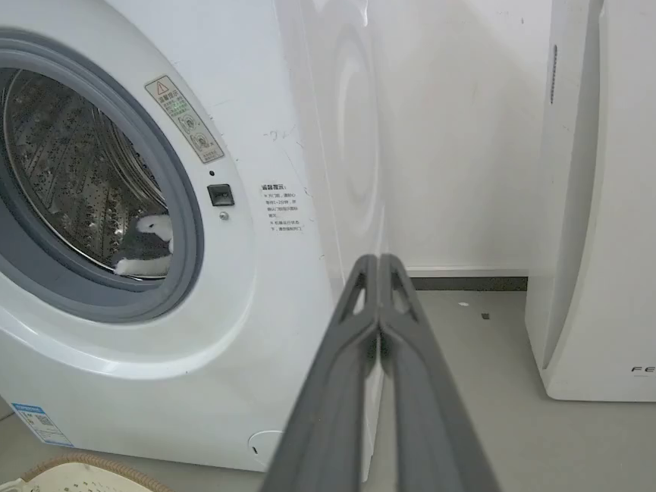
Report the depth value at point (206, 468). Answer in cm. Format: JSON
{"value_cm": 65}
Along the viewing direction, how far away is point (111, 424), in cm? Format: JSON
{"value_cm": 63}
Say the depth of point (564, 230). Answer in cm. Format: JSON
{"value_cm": 49}
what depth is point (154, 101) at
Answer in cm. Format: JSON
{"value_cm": 35}
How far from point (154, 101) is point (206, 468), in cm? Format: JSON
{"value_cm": 59}
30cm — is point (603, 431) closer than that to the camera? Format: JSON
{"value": false}
